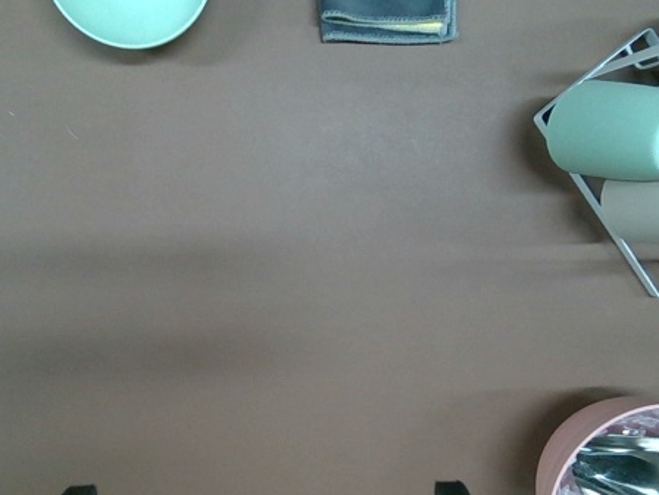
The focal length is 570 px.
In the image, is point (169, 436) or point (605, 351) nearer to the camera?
point (169, 436)

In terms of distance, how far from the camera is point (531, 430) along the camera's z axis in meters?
0.593

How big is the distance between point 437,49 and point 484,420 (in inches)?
14.58

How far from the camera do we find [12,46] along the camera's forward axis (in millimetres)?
503

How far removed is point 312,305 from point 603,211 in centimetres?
28.1

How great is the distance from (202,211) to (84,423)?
0.789ft

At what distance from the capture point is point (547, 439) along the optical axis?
23.48 inches

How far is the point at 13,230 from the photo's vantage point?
1.697 feet

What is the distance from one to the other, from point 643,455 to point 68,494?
22.95 inches

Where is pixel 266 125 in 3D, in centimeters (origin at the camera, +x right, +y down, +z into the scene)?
(-5.8, -11.2, 53.4)

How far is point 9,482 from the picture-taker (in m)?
0.538

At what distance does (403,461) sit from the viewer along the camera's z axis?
1.906ft

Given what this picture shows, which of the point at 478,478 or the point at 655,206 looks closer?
the point at 655,206

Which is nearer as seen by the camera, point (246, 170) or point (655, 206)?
point (655, 206)

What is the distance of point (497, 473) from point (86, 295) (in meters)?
0.458

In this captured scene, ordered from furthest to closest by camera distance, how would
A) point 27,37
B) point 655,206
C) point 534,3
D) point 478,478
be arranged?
point 478,478, point 534,3, point 27,37, point 655,206

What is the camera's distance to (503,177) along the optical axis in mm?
563

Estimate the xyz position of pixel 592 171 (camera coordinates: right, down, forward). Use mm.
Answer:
(219, -63, 487)

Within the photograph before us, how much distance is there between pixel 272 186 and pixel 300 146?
0.045m

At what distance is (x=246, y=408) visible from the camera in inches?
21.94

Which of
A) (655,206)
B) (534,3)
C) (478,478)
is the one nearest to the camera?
(655,206)

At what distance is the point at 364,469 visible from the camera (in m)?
0.577

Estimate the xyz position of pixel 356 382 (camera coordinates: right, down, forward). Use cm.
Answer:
(2.7, 13.6, 56.7)
